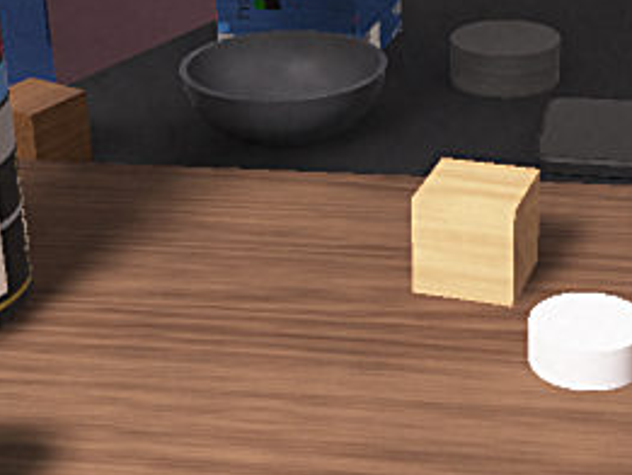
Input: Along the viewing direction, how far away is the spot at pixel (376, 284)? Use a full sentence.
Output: The spot at pixel (376, 284) is at a depth of 0.493 m.
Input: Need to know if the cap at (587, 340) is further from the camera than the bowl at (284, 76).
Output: No.
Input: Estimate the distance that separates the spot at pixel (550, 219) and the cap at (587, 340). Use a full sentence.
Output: distance from the spot at pixel (550, 219) to the cap at (587, 340) is roughly 0.106 m
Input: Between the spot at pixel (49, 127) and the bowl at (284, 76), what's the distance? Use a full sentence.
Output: A string stretched from the spot at pixel (49, 127) to the bowl at (284, 76) would measure 0.119 m.
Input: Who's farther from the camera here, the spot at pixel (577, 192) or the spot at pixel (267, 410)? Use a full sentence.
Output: Measured from the camera, the farther of the spot at pixel (577, 192) and the spot at pixel (267, 410) is the spot at pixel (577, 192).
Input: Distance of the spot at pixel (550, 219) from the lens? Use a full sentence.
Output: Measured from the camera, the spot at pixel (550, 219) is 0.530 m away.
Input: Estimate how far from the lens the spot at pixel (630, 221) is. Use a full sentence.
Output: The spot at pixel (630, 221) sits 0.526 m from the camera.
